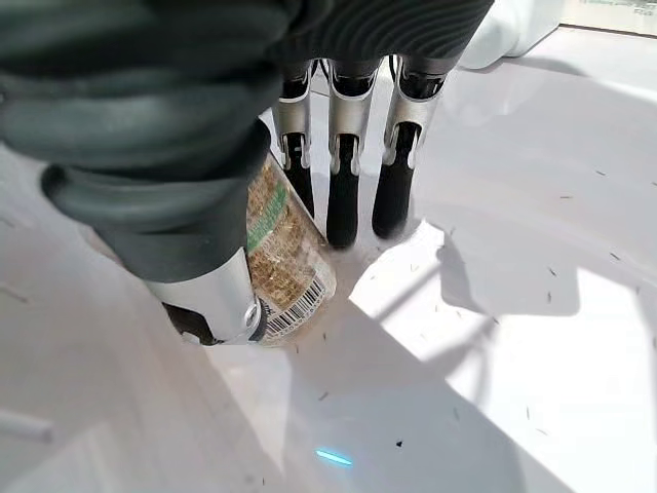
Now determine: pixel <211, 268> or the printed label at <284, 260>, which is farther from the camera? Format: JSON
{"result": "printed label at <284, 260>"}
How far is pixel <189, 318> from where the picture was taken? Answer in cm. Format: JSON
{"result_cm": 7.1}
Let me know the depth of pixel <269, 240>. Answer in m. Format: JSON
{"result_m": 0.093}
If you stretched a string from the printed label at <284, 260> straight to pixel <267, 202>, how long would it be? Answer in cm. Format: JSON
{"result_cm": 1.9}
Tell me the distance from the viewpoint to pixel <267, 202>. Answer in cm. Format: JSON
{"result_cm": 9.0}
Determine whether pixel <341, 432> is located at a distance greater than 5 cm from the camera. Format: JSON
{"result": true}
